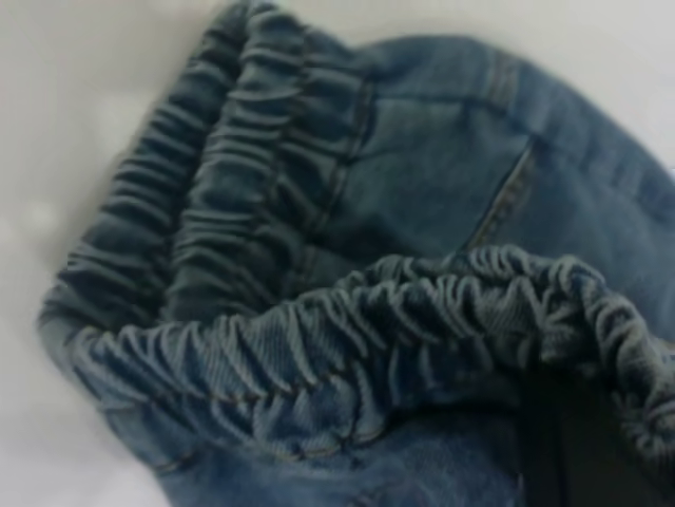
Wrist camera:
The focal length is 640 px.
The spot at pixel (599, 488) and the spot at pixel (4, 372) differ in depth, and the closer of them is the spot at pixel (599, 488).
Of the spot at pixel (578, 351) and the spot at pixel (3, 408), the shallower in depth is the spot at pixel (578, 351).
